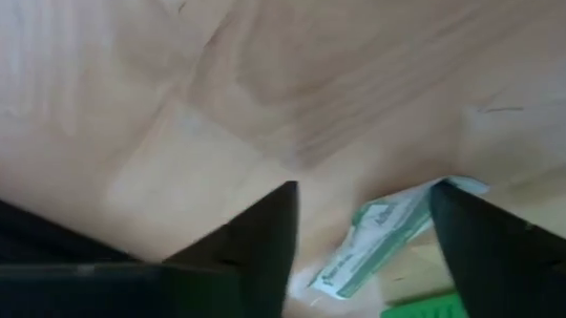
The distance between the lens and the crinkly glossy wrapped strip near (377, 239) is 12 cm.
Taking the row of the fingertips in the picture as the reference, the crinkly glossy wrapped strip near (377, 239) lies below it.
